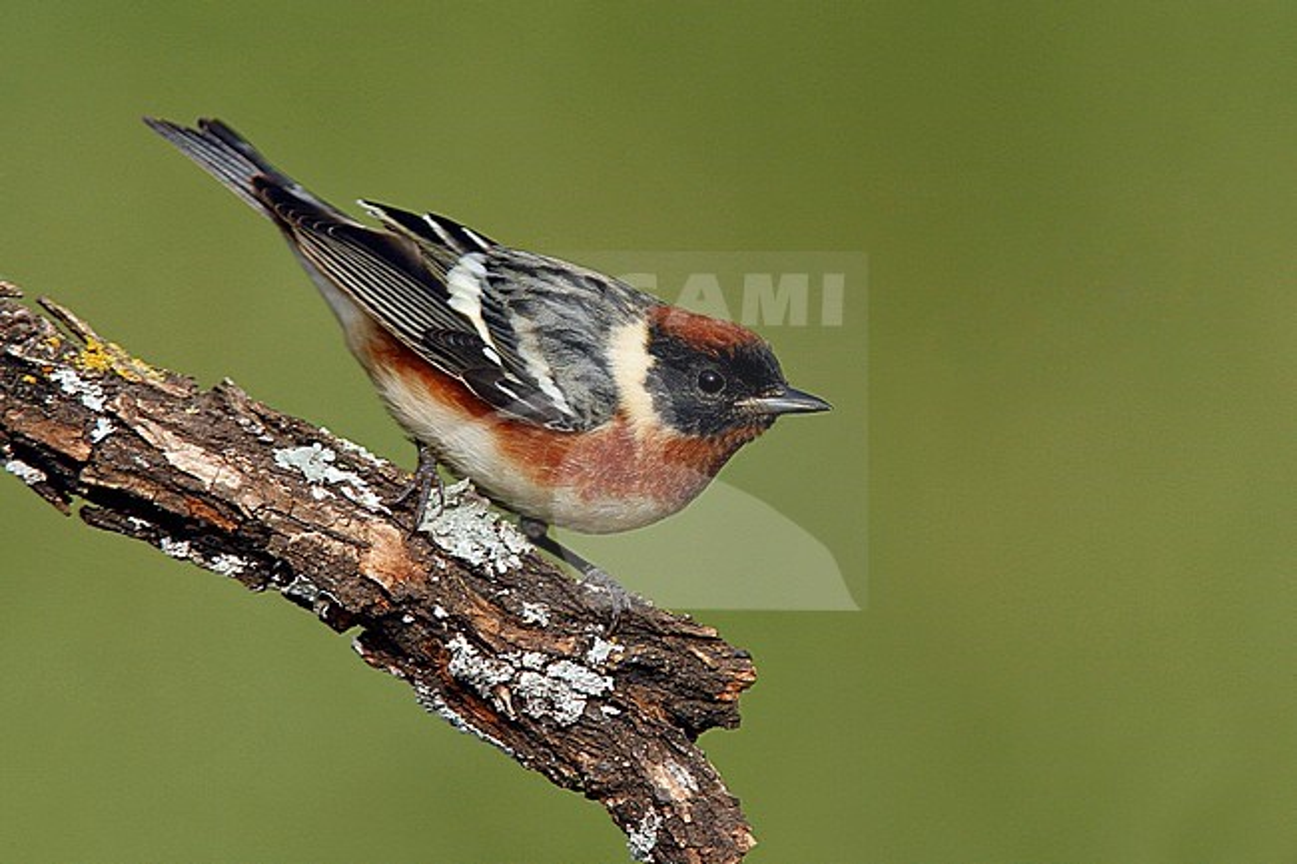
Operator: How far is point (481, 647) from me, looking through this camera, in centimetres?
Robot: 35.9 cm
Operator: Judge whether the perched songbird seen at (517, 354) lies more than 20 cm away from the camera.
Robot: yes
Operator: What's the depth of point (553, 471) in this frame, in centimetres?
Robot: 37.9 cm
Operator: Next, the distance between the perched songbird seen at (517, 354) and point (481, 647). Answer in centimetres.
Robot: 5.8 cm
